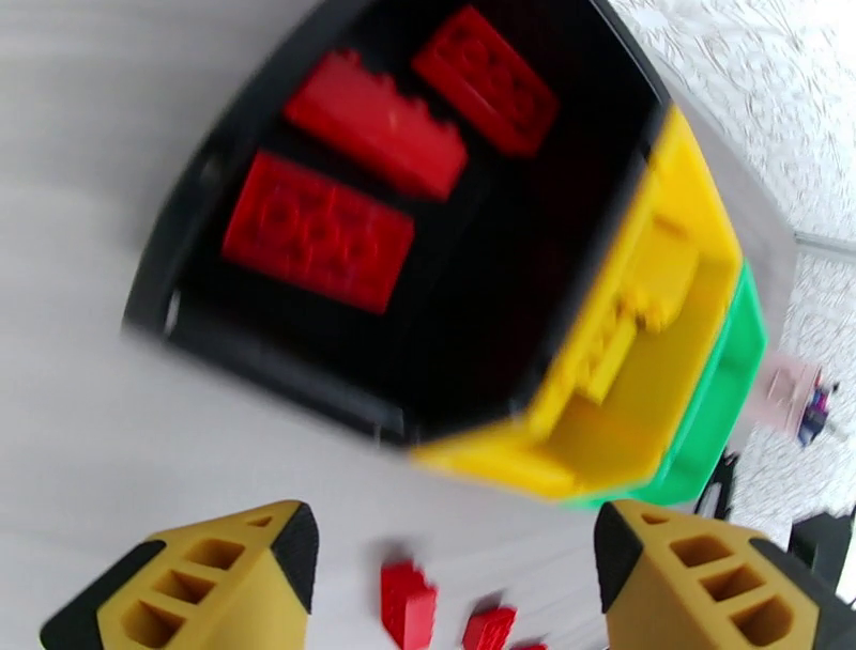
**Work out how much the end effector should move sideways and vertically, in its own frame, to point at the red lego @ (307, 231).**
To line the gripper up with the red lego @ (307, 231) in its own frame, it should move 1.8 in to the left and 1.7 in up.

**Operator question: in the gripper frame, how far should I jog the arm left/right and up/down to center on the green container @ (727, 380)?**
You'd move 8.8 in to the right and 3.9 in down.

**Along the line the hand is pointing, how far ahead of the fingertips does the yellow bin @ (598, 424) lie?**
The yellow bin @ (598, 424) is 5.0 in ahead.

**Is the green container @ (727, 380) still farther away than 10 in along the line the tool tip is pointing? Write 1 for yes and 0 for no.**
0

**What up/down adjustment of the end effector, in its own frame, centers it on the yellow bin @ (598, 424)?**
In the tool frame, the vertical correction needed to align with the yellow bin @ (598, 424) is 3.2 in down.

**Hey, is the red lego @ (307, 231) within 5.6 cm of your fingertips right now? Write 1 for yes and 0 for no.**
0

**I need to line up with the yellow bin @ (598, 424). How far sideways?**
3.4 in to the right, roughly.

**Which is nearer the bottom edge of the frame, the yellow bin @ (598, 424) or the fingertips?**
The fingertips are closer to the bottom edge than the yellow bin @ (598, 424).

